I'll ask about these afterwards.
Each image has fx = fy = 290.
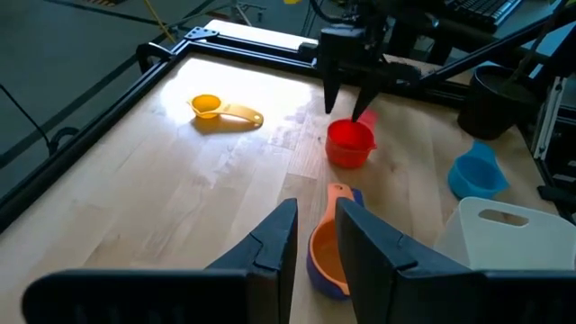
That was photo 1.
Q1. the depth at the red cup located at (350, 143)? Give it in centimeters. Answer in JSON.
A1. {"answer_cm": 47.3}

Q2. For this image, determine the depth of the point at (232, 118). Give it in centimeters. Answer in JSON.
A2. {"answer_cm": 52.4}

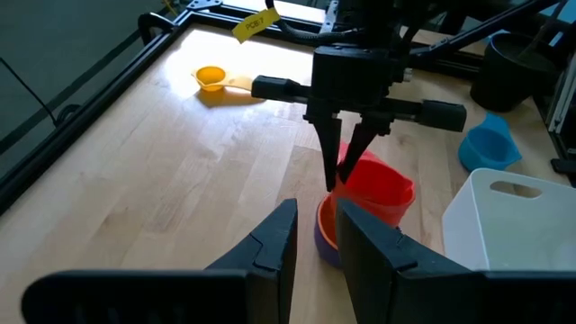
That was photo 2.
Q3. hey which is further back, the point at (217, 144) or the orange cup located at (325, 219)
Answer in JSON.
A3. {"answer": "point at (217, 144)"}

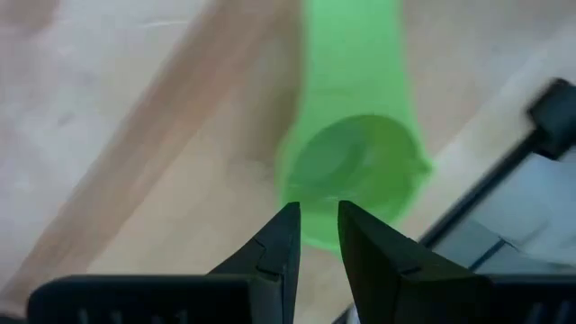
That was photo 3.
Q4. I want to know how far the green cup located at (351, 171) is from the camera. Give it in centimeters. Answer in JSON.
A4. {"answer_cm": 13.6}

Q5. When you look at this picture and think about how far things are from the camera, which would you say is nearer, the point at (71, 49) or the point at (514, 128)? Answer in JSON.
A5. {"answer": "point at (71, 49)"}

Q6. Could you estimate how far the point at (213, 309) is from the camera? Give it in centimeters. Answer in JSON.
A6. {"answer_cm": 3.6}

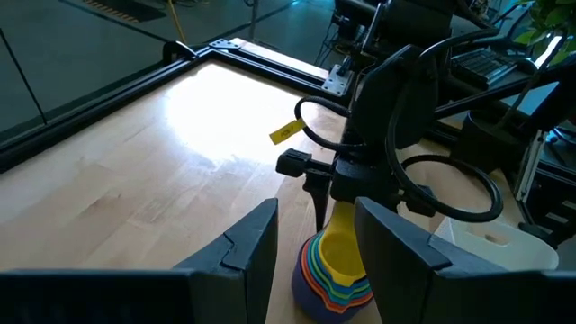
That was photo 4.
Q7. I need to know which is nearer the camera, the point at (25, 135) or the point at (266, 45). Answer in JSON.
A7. {"answer": "point at (25, 135)"}

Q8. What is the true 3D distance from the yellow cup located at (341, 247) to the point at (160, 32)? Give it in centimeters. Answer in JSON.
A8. {"answer_cm": 334.8}

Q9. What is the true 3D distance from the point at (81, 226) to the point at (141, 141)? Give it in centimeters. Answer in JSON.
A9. {"answer_cm": 16.1}

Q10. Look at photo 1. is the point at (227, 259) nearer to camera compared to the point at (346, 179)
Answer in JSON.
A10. {"answer": true}

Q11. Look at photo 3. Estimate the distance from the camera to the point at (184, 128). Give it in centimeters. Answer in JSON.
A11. {"answer_cm": 12.9}

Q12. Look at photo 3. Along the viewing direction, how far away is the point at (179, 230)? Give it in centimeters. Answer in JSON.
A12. {"answer_cm": 15.3}

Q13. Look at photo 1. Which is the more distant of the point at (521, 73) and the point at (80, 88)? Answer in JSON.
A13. {"answer": "point at (80, 88)"}

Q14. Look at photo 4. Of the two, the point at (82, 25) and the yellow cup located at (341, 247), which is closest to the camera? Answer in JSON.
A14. {"answer": "yellow cup located at (341, 247)"}

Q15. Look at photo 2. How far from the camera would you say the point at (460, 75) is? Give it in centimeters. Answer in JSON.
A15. {"answer_cm": 59.0}

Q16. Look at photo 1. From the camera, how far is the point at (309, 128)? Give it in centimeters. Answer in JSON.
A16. {"answer_cm": 52.4}

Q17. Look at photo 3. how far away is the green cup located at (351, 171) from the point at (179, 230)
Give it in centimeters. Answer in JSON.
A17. {"answer_cm": 9.4}

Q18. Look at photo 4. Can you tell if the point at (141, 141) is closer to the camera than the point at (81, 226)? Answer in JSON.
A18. {"answer": false}

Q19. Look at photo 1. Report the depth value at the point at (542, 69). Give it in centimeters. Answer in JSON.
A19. {"answer_cm": 53.4}

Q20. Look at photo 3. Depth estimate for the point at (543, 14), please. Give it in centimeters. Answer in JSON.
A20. {"answer_cm": 14.9}

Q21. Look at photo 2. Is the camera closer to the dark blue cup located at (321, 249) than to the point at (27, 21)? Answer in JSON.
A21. {"answer": true}

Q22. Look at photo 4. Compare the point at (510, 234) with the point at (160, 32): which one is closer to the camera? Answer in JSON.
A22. {"answer": "point at (510, 234)"}

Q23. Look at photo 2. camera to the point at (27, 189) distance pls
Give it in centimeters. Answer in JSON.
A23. {"answer_cm": 35.9}

